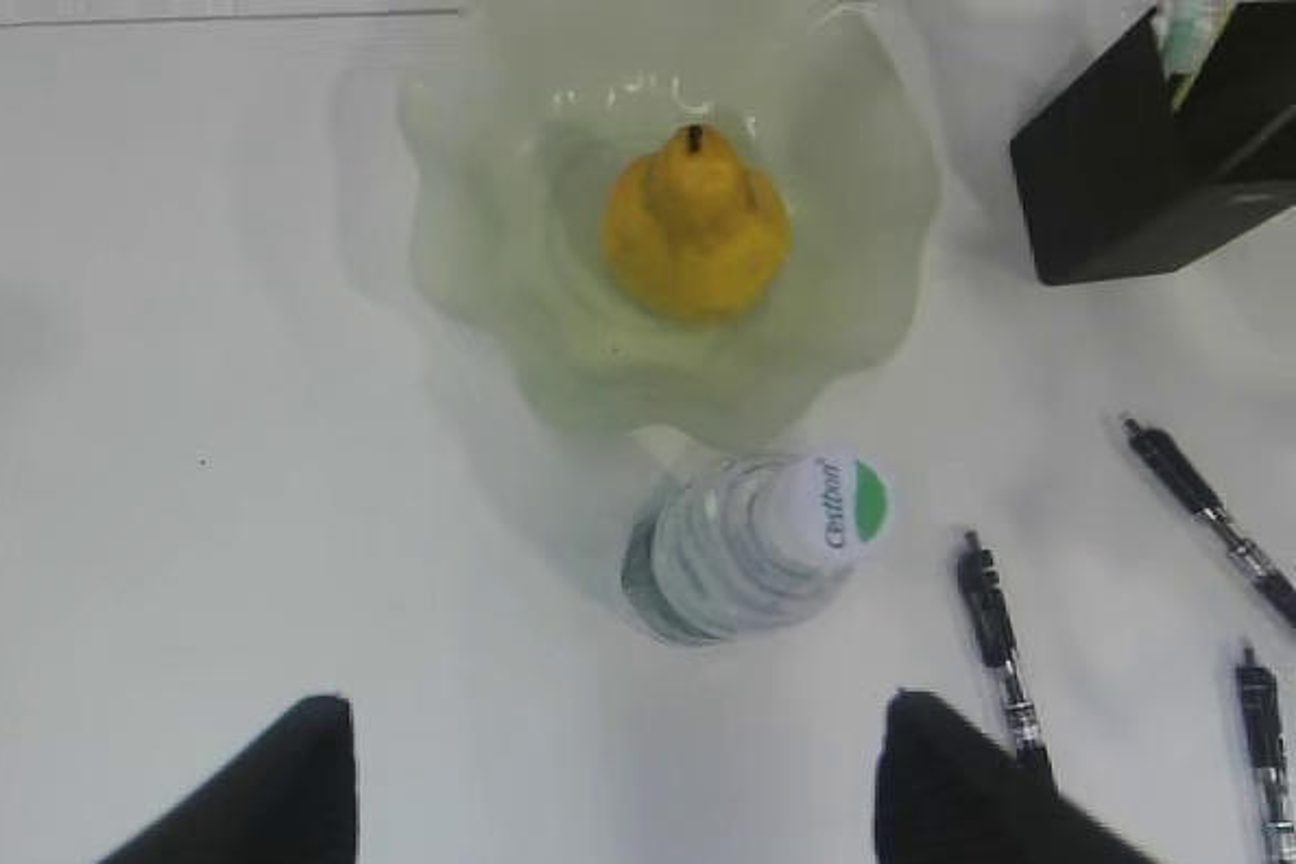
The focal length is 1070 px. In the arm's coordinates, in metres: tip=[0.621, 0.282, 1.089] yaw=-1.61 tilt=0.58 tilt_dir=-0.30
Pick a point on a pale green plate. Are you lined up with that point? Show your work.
Pale green plate: at (522, 132)
Going straight down, the gripper lands at: (475, 716)
Gap right in the image ≈ 0.012 m
Gap up in the image ≈ 0.245 m
Image right, in the arm's axes = (cos(yaw), sin(yaw)) = (cos(-1.61), sin(-1.61)) = (-0.039, -0.999)
Image up, in the arm's axes = (-sin(yaw), cos(yaw)) = (0.999, -0.039)
Move = gap right × image right + gap up × image up = 0.012 × (-0.039, -0.999) + 0.245 × (0.999, -0.039) = (0.244, -0.022) m
Target = tip + move = (0.621, 0.282) + (0.244, -0.022) = (0.865, 0.260) m
Distance to move = √(0.244² + (-0.022)²) = 0.245 m
Lined up (within 0.02 m)? 0.245 ≥ 0.02, so no
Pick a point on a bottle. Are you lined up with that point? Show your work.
Bottle: at (751, 546)
Going straight down, the gripper lands at: (475, 716)
Gap right in the image ≈ 0.068 m
Gap up in the image ≈ 0.049 m
Image right, in the arm's axes = (cos(yaw), sin(yaw)) = (cos(-1.61), sin(-1.61)) = (-0.039, -0.999)
Image up, in the arm's axes = (-sin(yaw), cos(yaw)) = (0.999, -0.039)
Move = gap right × image right + gap up × image up = 0.068 × (-0.039, -0.999) + 0.049 × (0.999, -0.039) = (0.046, -0.070) m
Target = tip + move = (0.621, 0.282) + (0.046, -0.070) = (0.667, 0.212) m
Distance to move = √(0.046² + (-0.070)²) = 0.084 m
Lined up (within 0.02 m)? 0.084 ≥ 0.02, so no
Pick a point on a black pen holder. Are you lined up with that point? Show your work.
Black pen holder: at (1137, 186)
Going straight down, the gripper lands at: (475, 716)
Gap right in the image ≈ 0.253 m
Gap up in the image ≈ 0.209 m
Image right, in the arm's axes = (cos(yaw), sin(yaw)) = (cos(-1.61), sin(-1.61)) = (-0.039, -0.999)
Image up, in the arm's axes = (-sin(yaw), cos(yaw)) = (0.999, -0.039)
Move = gap right × image right + gap up × image up = 0.253 × (-0.039, -0.999) + 0.209 × (0.999, -0.039) = (0.199, -0.261) m
Target = tip + move = (0.621, 0.282) + (0.199, -0.261) = (0.820, 0.021) m
Distance to move = √(0.199² + (-0.261)²) = 0.328 m
Lined up (within 0.02 m)? 0.328 ≥ 0.02, so no
